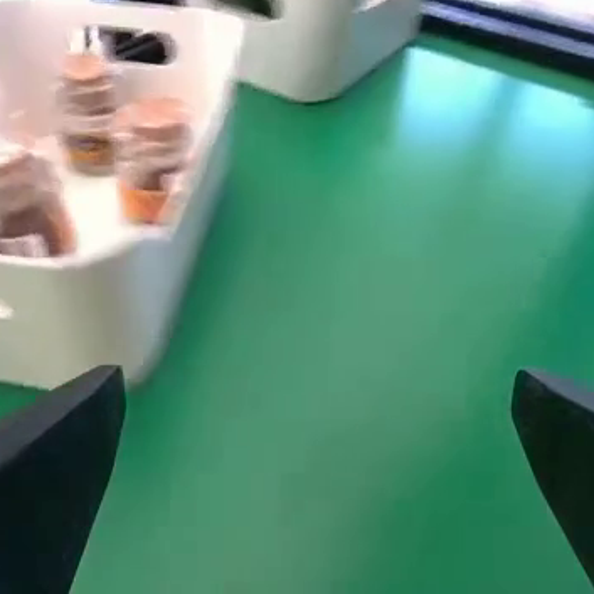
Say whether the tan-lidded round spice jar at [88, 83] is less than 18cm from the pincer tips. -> no
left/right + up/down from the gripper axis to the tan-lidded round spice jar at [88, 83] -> left by 10.3cm, then up by 6.4cm
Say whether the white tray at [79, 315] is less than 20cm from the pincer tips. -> yes
